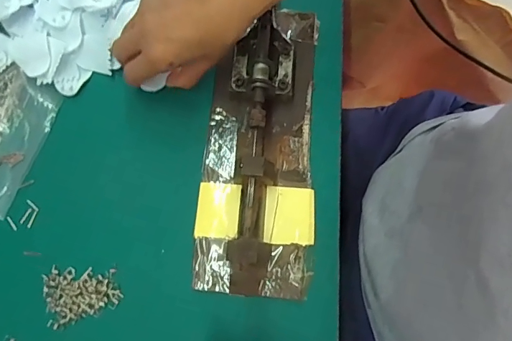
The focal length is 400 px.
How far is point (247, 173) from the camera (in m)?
0.338
